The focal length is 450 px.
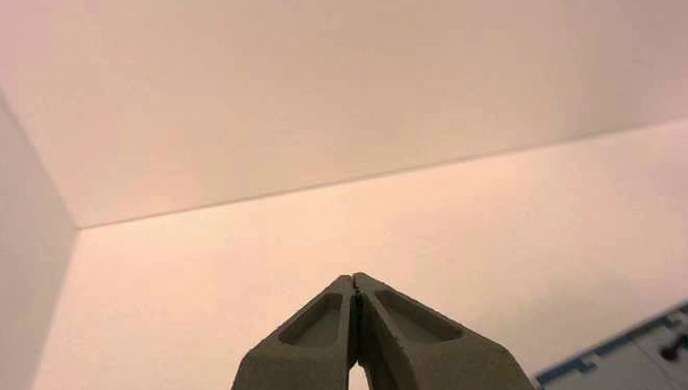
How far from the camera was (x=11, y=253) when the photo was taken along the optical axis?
0.479m

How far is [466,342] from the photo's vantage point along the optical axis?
86mm

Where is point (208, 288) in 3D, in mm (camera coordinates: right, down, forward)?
(-176, 122, 571)

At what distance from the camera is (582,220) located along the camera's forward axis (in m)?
0.628

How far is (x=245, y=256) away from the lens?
1.995 ft

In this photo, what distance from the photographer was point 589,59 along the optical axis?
670 mm

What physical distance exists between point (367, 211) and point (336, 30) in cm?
25.3

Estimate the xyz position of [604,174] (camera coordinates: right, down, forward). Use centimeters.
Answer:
(39.2, -3.0, 69.5)

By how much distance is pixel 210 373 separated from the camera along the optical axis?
1.591ft

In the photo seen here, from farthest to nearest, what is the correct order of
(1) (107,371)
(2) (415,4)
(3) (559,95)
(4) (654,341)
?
(3) (559,95) → (2) (415,4) → (1) (107,371) → (4) (654,341)

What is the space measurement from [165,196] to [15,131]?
0.199m

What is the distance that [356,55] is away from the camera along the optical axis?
1.885ft

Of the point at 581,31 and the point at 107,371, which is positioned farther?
the point at 581,31

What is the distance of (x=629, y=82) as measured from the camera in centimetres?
71.5

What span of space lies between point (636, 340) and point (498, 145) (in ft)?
1.285

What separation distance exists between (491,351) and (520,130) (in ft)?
2.296

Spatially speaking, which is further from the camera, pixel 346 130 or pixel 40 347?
pixel 346 130

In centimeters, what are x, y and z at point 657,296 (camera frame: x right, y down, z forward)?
(36.7, 11.9, 53.5)

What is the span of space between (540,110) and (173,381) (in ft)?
2.079

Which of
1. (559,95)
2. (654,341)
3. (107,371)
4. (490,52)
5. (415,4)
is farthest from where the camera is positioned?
(559,95)

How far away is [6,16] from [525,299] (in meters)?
0.649

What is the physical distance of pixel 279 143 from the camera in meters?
0.632

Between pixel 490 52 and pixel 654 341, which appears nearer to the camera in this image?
pixel 654 341
